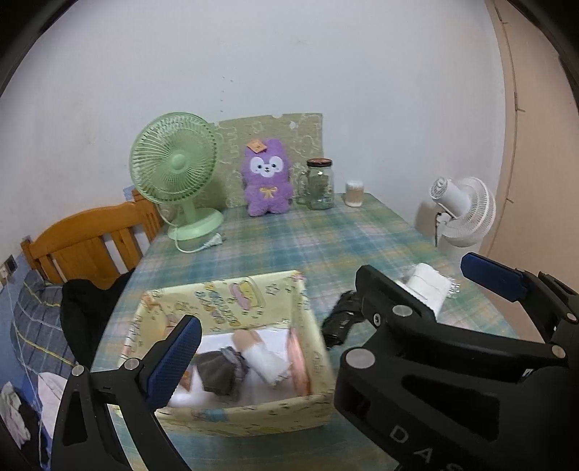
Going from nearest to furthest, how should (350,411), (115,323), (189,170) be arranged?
(350,411)
(115,323)
(189,170)

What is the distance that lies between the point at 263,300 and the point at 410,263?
306 millimetres

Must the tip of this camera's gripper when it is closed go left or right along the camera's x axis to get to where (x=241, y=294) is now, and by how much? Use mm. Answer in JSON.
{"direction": "left", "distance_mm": 58}

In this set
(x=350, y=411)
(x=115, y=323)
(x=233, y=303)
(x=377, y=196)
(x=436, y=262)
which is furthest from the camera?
(x=377, y=196)

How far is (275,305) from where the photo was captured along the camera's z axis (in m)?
0.265

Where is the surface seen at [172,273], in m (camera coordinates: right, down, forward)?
(-0.254, 0.042, 0.422)

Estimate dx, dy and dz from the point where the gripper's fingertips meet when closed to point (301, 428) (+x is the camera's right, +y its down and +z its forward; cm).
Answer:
(1.0, 13.9, 4.1)

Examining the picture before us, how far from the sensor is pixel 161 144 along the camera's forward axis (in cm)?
37.1

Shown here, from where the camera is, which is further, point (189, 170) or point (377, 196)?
point (377, 196)

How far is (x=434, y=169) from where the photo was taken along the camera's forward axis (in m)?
0.738

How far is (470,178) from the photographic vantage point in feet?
2.044

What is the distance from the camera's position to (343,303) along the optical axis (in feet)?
0.954

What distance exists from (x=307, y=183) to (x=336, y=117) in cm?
24.6

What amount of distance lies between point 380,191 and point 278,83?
1.698 feet

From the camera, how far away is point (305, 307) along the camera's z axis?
0.677ft

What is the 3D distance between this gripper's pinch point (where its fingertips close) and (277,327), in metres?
0.168

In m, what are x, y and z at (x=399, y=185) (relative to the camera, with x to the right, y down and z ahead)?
(0.414, -0.260, 0.757)

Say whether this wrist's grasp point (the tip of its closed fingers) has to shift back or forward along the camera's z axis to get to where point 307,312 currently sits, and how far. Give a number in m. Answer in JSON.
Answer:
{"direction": "forward", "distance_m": 0.072}

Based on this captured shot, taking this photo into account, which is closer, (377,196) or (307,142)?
(307,142)

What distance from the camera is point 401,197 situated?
0.784 meters

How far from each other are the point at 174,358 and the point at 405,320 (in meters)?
0.090

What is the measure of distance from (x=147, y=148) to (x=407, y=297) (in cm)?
50.6

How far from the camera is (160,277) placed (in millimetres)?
413

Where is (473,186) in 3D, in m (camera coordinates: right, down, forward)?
(0.686, -0.251, 0.602)

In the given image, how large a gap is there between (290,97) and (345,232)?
1.415ft

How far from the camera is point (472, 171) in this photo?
76.2cm

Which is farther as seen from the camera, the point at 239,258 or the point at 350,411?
the point at 239,258
